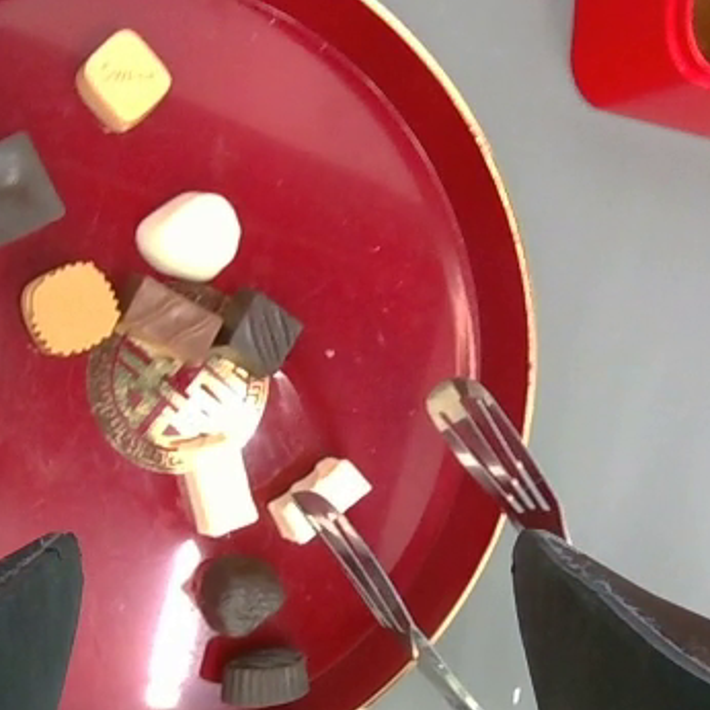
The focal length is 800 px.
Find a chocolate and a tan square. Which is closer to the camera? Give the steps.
Chocolate: pixel (245, 592), depth ≈ 30.2 cm
Tan square: pixel (122, 79), depth ≈ 26.1 cm
Comparison: 26.1 < 30.2
Answer: tan square
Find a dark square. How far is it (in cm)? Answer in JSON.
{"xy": [3, 185], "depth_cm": 24.2}
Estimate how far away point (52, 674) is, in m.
0.133
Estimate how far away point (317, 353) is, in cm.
32.1
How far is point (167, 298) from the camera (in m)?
0.274
